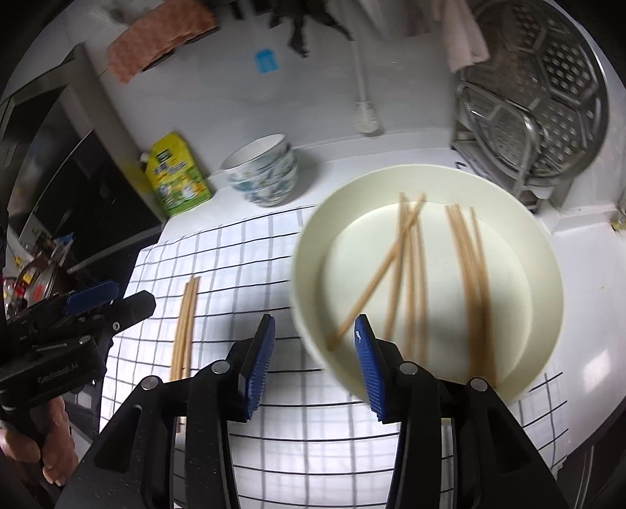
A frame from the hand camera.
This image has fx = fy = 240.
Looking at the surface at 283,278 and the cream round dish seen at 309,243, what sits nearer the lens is the cream round dish seen at 309,243.
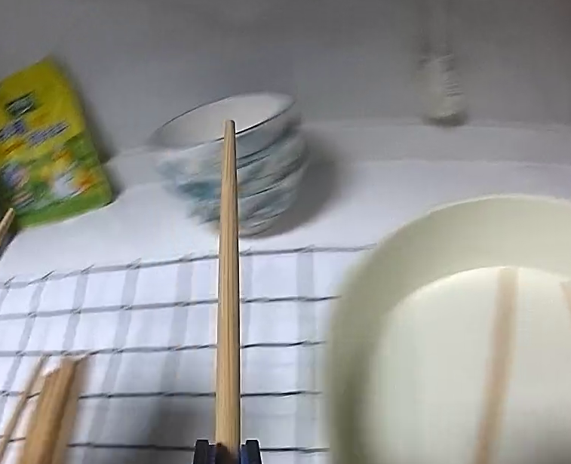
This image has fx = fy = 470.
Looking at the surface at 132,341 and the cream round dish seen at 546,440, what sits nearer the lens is the cream round dish seen at 546,440.
